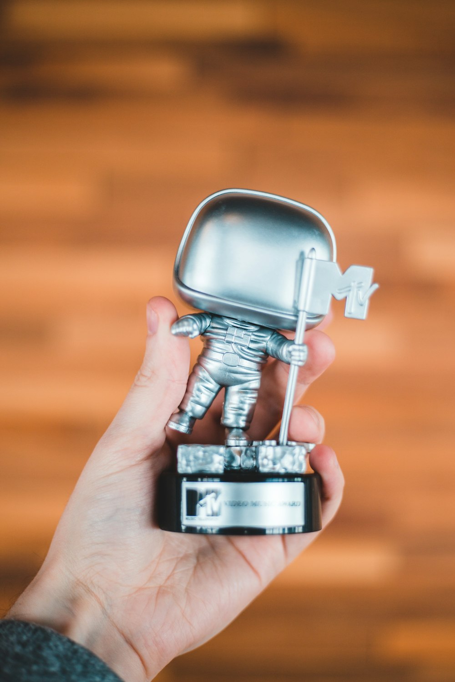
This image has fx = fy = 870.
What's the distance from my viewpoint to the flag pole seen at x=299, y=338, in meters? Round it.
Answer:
0.33 m.
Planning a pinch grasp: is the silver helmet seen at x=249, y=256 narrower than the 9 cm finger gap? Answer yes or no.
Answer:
Yes.
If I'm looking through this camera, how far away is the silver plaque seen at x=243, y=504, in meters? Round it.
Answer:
0.31 m.
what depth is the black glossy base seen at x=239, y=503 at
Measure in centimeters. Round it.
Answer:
31 cm.
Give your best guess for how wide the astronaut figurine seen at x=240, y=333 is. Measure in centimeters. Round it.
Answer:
7 cm.
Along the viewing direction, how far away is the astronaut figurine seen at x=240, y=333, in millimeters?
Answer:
334 mm.
